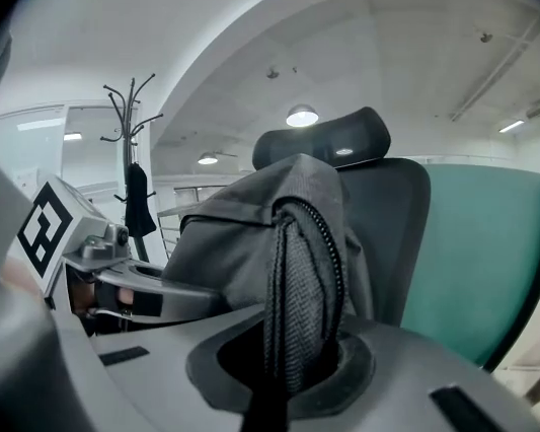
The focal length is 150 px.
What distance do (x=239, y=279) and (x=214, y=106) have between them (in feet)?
13.609

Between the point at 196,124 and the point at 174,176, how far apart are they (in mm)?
1927

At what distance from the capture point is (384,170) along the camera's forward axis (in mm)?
288

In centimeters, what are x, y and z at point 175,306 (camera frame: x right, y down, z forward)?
(-7.1, 6.5, 9.3)

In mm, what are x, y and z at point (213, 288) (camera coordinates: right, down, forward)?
(-56, 69, 136)

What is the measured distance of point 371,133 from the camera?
278mm

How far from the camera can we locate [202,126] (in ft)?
12.123

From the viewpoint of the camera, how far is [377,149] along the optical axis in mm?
279

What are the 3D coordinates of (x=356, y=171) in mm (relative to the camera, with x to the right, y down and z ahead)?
(203, -109, 327)

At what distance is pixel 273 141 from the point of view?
431 mm

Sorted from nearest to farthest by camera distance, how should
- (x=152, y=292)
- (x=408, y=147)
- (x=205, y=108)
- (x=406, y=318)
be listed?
(x=152, y=292) → (x=406, y=318) → (x=205, y=108) → (x=408, y=147)

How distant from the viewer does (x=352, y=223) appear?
1.044ft

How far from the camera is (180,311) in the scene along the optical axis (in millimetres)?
94

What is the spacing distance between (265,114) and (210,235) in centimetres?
428.7

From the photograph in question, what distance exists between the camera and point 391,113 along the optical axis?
9.373 feet

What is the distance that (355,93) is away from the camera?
8.666 feet

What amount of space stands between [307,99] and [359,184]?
150.74 inches

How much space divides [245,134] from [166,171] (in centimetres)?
284.8

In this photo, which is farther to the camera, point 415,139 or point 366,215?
point 415,139

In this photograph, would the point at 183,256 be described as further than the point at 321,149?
No

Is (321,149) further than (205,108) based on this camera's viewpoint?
No

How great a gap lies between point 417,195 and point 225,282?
1.239 feet

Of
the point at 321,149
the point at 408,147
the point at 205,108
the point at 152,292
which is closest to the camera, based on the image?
the point at 152,292
